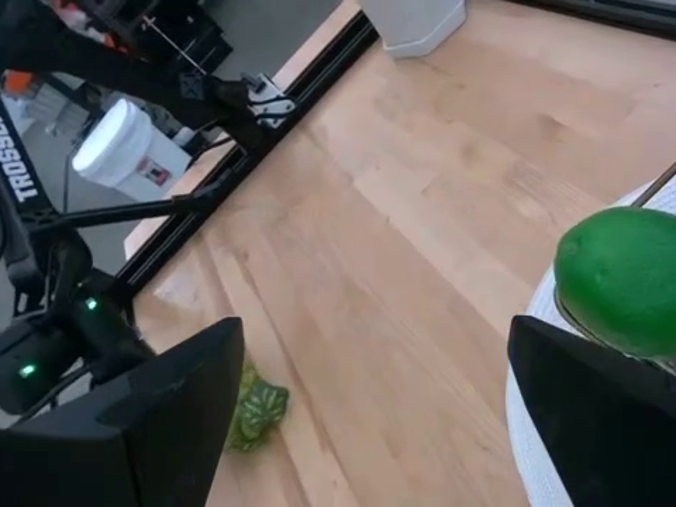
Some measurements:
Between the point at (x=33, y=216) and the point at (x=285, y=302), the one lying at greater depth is the point at (x=285, y=302).
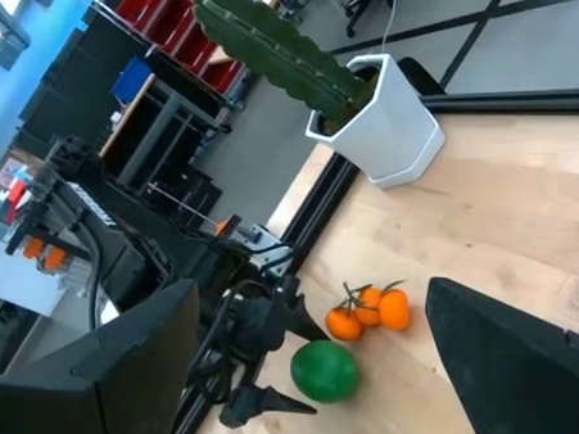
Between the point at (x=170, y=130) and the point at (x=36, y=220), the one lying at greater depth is the point at (x=170, y=130).
